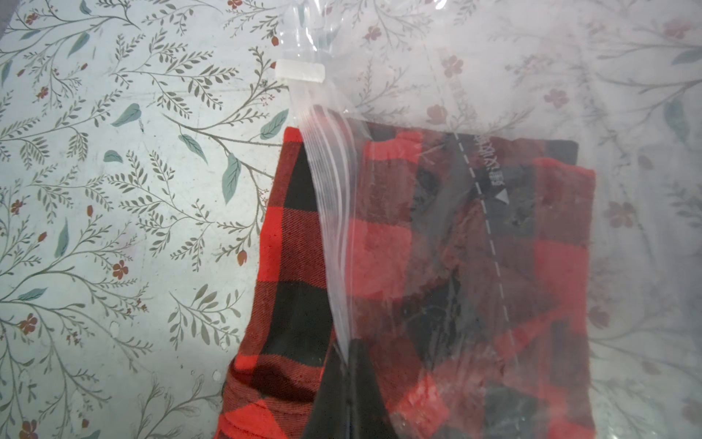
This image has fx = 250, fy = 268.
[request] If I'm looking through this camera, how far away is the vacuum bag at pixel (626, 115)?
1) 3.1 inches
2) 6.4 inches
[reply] 2
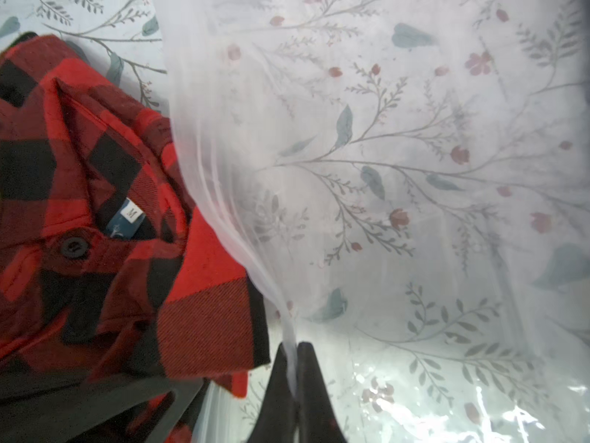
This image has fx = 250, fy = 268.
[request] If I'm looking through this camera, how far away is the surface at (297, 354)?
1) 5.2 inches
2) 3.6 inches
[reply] 2
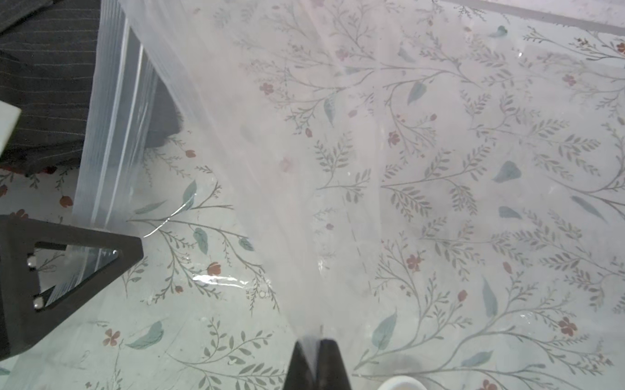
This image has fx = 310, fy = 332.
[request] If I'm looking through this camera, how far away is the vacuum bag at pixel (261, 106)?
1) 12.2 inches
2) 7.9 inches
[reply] 1
